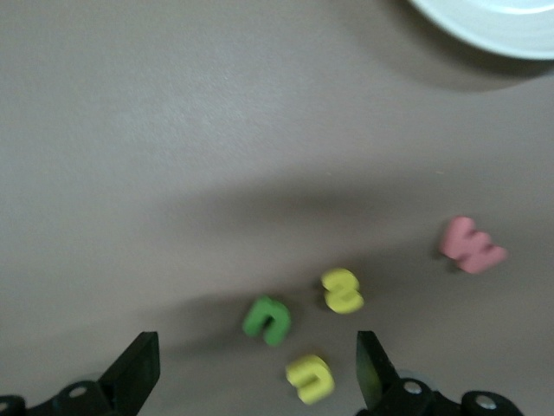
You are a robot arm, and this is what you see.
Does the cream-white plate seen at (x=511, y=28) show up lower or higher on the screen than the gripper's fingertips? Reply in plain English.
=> In the photo, the cream-white plate seen at (x=511, y=28) appears higher than the gripper's fingertips.
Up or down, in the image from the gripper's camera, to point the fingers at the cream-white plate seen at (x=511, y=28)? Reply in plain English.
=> Up, in the camera frame.
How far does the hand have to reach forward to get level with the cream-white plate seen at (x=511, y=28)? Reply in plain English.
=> 0.017 m in the pointing direction.
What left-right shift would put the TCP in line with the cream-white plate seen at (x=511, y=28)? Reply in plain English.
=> About 0.127 m right.
